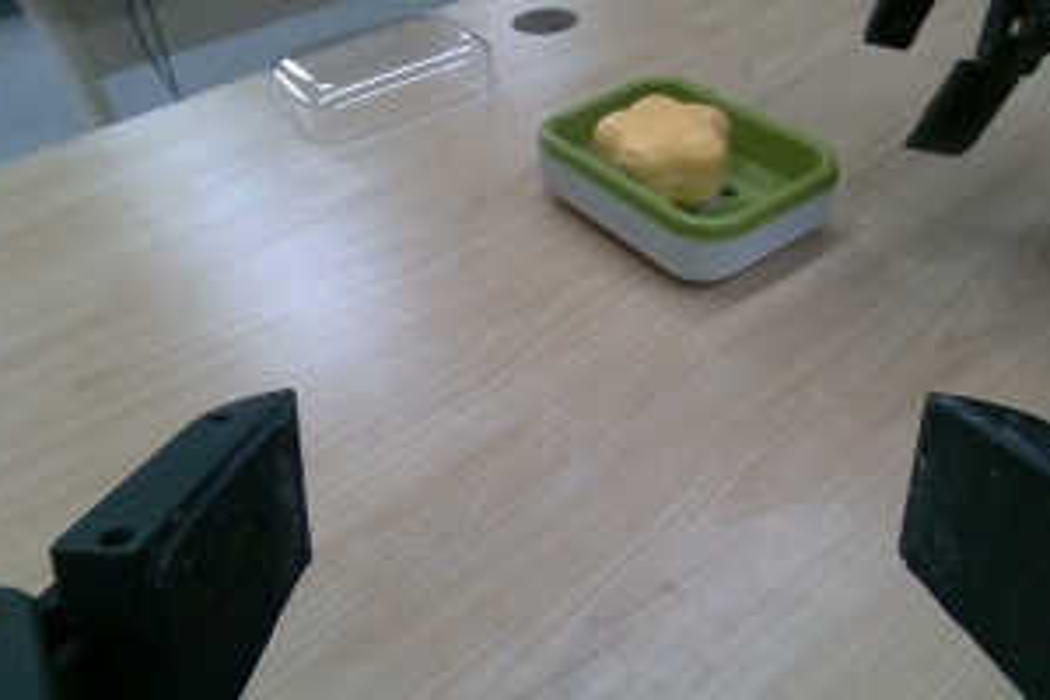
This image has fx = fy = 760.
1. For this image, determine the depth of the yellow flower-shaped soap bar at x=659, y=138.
34.9 centimetres from the camera.
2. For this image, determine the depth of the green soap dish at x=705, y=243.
32.3 centimetres from the camera.
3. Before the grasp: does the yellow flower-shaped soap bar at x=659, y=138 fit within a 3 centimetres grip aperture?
no
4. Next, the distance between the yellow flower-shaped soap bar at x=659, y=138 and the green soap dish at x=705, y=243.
About 6.2 centimetres apart.
